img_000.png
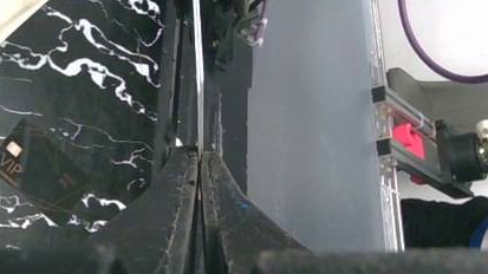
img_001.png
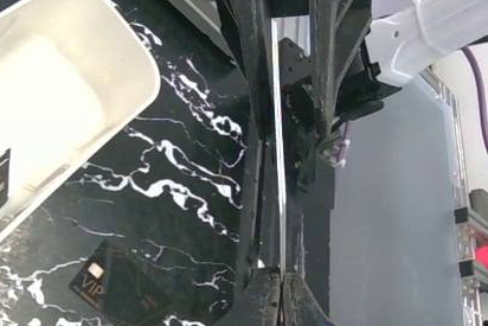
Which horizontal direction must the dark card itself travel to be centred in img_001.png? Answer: right
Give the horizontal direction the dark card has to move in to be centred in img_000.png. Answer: right
